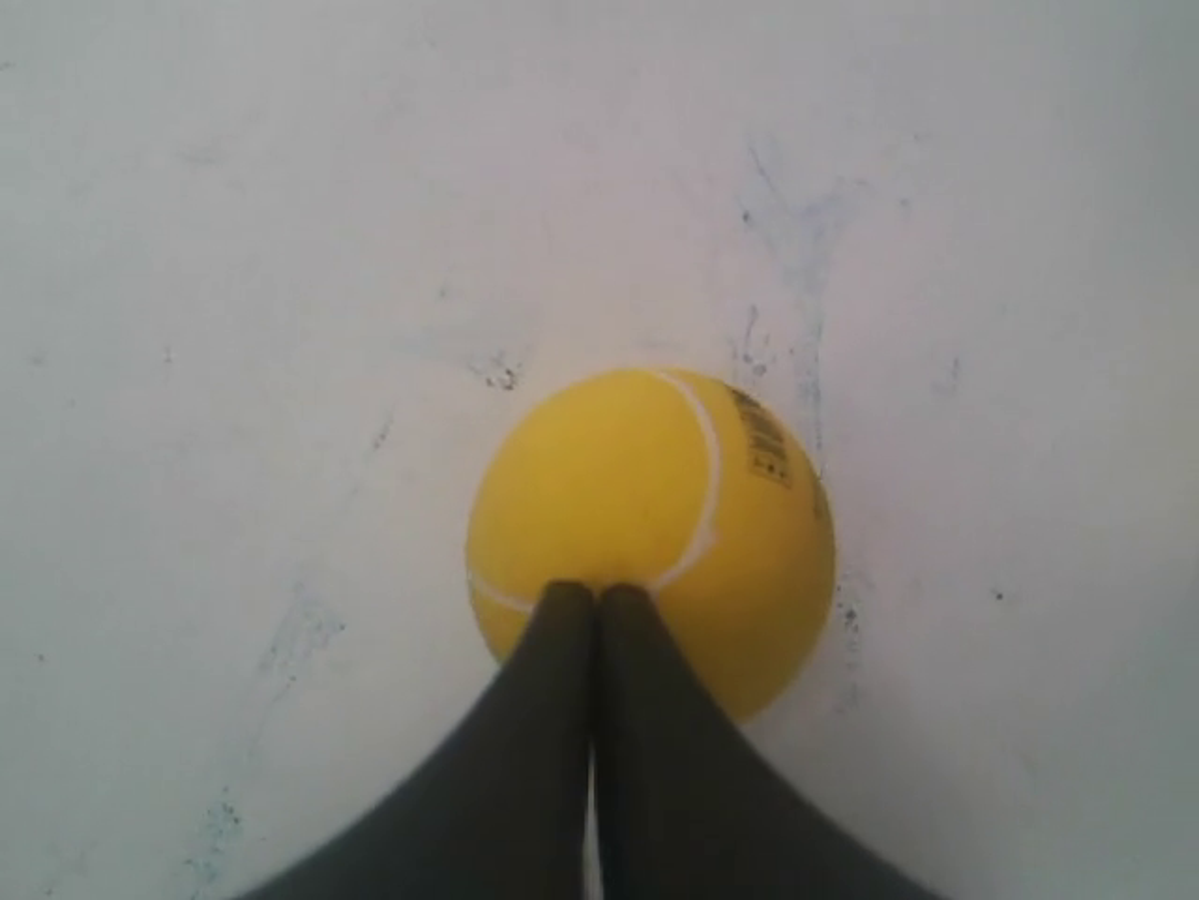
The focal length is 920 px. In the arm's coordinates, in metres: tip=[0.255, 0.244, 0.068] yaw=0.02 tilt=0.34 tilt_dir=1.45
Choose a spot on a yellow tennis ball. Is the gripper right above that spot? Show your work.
Yellow tennis ball: pixel (647, 507)
Going straight down, the gripper lands at: (574, 572)
Gap right in the picture ≈ 0.009 m
Gap up in the picture ≈ 0.018 m
Picture right, in the arm's axes = (cos(yaw), sin(yaw)) = (cos(0.02), sin(0.02)) = (1.000, 0.020)
Picture up, in the arm's axes = (-sin(yaw), cos(yaw)) = (-0.020, 1.000)
Move = gap right * picture right + gap up * picture up = 0.009 * (1.000, 0.020) + 0.018 * (-0.020, 1.000) = (0.009, 0.018) m
New position = tip + move = (0.255, 0.244) + (0.009, 0.018) = (0.264, 0.262) m
Length of the move = sqrt(0.009^2 + 0.018^2) = 0.02012 m
Lined up (within 0.02 m)? 0.02012 >= 0.02, so no
